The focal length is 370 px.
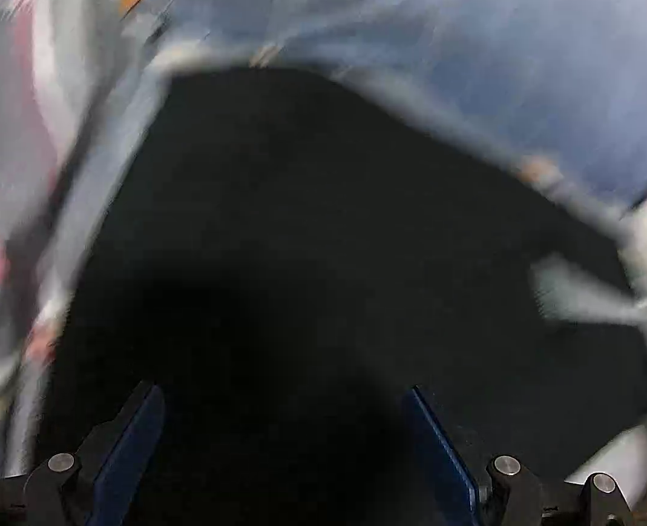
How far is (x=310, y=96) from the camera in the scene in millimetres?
241

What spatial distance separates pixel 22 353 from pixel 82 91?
106mm

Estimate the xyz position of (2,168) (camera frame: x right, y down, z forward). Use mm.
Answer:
(-98, -33, 81)

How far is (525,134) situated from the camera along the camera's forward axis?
43.2 centimetres

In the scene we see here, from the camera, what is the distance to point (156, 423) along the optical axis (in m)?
0.094

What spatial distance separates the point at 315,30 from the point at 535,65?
0.875 feet

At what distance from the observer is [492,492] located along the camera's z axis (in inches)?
2.57

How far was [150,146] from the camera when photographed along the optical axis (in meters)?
0.155

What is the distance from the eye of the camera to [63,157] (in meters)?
0.106

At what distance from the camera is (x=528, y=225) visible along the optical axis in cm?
27.0

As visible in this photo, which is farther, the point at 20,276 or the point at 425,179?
the point at 425,179

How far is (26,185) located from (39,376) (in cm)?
6.1

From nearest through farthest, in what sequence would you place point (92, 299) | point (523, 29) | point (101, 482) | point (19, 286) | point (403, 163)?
point (101, 482) → point (19, 286) → point (92, 299) → point (403, 163) → point (523, 29)

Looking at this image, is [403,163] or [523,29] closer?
[403,163]

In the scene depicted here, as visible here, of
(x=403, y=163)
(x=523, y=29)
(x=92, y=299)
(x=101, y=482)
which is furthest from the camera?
(x=523, y=29)

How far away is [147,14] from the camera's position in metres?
0.219

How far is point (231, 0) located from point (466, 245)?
0.915 feet

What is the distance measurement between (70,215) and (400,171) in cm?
18.8

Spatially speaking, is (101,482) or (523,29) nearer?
(101,482)

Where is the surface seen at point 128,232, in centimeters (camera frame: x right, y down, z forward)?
(-7.5, -1.3, 12.9)

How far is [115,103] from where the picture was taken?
151 millimetres

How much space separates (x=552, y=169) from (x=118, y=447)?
0.600m

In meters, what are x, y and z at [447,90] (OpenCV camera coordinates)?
(0.144, -0.197, 0.377)
